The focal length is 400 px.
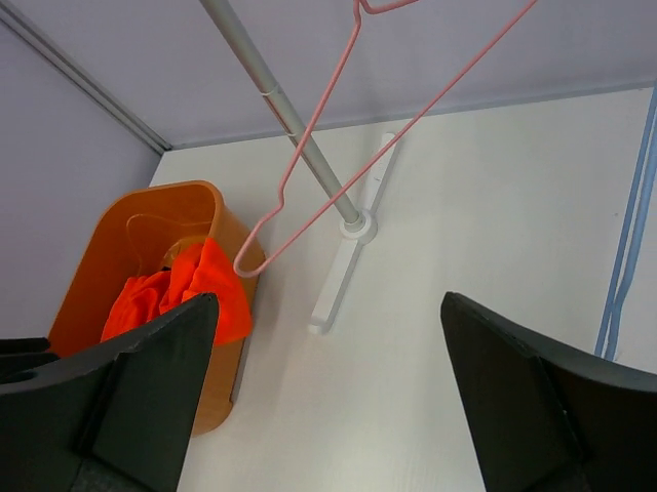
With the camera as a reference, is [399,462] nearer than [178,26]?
Yes

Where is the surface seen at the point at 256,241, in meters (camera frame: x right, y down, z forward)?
(-0.132, -0.016, 0.696)

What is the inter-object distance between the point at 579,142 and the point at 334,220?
1.289 ft

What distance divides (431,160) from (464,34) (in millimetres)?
192

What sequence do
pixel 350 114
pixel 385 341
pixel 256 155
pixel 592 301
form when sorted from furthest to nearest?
pixel 256 155 → pixel 350 114 → pixel 385 341 → pixel 592 301

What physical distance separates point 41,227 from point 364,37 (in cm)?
71.5

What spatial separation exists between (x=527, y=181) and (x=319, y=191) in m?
0.35

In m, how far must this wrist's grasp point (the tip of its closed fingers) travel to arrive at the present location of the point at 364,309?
0.46

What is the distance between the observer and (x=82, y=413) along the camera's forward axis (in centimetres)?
7.0

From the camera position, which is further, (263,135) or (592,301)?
(263,135)

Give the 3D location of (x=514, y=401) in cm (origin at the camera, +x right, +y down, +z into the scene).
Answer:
(4.2, 3.5, 9.2)

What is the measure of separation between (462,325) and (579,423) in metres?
0.06

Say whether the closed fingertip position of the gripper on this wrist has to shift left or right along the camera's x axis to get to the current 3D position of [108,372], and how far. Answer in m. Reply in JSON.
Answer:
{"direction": "left", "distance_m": 0.043}

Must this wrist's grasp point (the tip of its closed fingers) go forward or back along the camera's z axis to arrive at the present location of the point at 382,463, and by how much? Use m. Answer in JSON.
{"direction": "forward", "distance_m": 0.349}

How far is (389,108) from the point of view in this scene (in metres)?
0.76

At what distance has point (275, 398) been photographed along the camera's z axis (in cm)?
59.6

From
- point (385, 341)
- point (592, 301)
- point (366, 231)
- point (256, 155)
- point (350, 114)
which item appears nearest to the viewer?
point (592, 301)

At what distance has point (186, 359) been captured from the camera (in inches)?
4.66

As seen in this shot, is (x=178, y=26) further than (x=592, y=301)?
Yes

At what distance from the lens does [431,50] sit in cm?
62.5

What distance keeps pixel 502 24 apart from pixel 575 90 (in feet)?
0.56

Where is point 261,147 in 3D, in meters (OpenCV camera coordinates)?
(-0.155, -0.225, 0.872)

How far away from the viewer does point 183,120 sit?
921mm

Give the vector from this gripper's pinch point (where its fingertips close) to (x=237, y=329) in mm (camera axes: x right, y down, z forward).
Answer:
(-127, 88, 394)

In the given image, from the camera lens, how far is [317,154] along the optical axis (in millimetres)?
491

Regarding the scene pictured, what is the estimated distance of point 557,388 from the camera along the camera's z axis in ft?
0.24

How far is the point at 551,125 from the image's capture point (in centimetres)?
61.6
